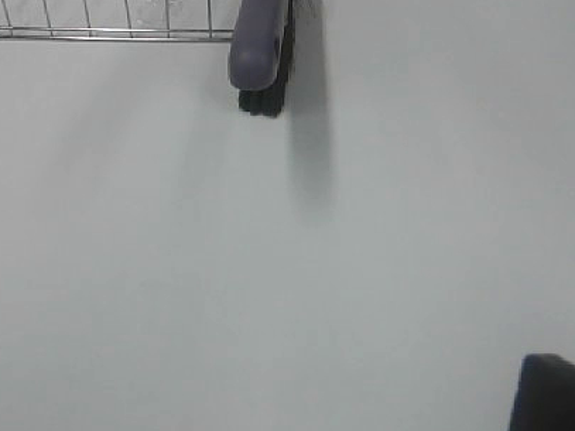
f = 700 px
the depth at the spot at [368, 123]? Tell me briefly.
=> About 22.2 inches from the camera.
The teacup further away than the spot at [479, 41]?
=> I'd need a view that shows the teacup, and this one doesn't.
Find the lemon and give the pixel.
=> The camera can't see the lemon from here.
